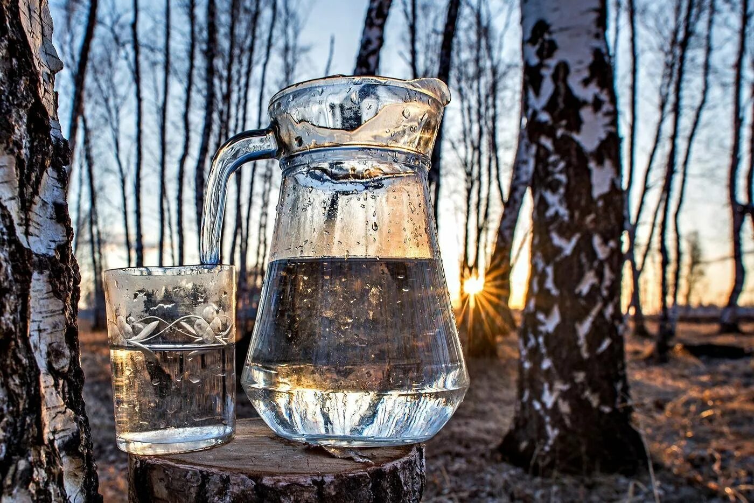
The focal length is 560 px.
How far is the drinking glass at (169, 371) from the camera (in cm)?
83.3
